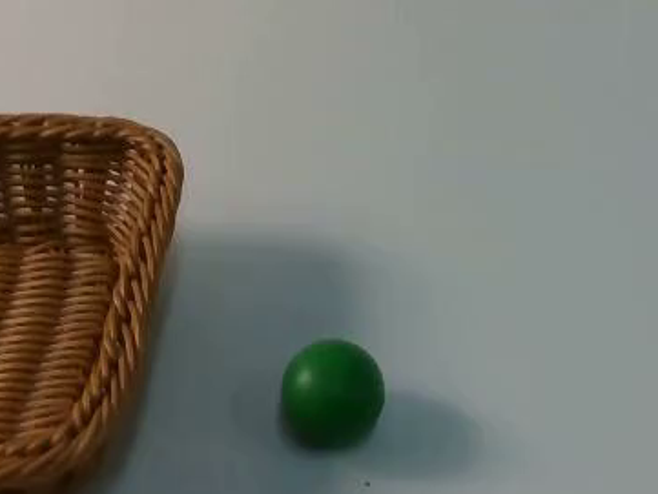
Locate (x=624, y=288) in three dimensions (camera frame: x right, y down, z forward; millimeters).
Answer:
(143, 20, 531)

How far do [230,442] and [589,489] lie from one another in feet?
0.502

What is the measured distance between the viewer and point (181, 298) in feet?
1.766

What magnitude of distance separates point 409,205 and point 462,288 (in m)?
0.066

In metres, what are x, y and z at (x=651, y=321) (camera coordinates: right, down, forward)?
(0.152, 0.035, 0.514)

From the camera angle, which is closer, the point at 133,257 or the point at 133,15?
the point at 133,257

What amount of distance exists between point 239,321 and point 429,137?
0.547 feet

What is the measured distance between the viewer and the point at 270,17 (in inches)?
28.09

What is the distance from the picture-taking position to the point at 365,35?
69.5cm

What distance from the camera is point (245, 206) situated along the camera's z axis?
23.05 inches

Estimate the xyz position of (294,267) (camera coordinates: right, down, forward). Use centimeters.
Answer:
(-1.7, 1.0, 55.1)

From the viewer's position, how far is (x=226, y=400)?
492 mm

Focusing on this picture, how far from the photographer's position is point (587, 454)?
0.460 m

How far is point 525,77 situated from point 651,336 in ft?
0.685

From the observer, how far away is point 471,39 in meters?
0.688

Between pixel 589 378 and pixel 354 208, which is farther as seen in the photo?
pixel 354 208

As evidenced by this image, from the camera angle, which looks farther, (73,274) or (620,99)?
(620,99)

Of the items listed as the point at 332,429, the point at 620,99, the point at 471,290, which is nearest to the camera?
the point at 332,429

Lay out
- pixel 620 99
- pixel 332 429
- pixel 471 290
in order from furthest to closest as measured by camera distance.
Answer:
pixel 620 99 → pixel 471 290 → pixel 332 429

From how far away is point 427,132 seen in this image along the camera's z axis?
2.051 ft

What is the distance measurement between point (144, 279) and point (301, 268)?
0.308ft

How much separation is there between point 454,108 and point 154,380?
24.6 centimetres

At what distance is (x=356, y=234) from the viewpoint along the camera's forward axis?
22.29 inches
